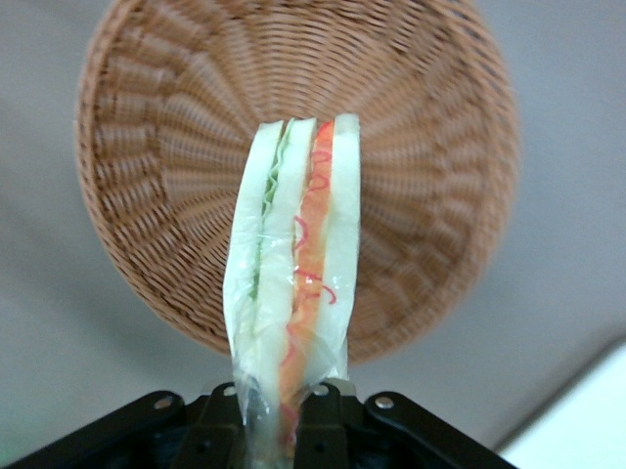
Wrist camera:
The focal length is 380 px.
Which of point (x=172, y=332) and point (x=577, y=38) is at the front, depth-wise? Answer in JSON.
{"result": "point (x=577, y=38)"}
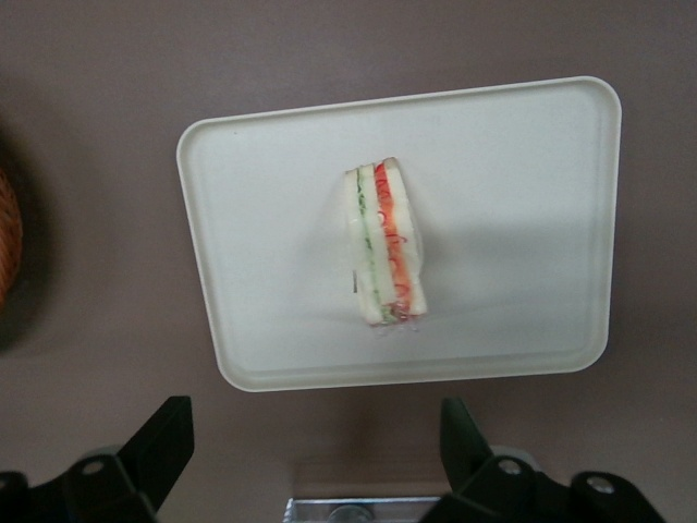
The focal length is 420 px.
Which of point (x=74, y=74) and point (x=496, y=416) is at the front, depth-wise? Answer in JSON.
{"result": "point (x=74, y=74)"}
